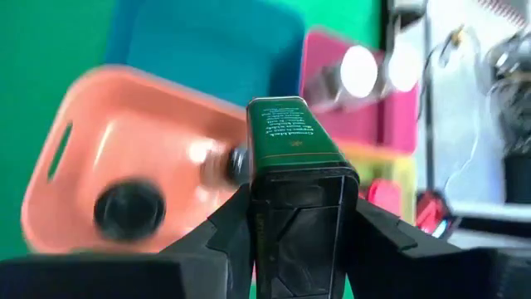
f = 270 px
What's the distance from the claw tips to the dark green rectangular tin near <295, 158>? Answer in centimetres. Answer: Looks like 3.4 centimetres.
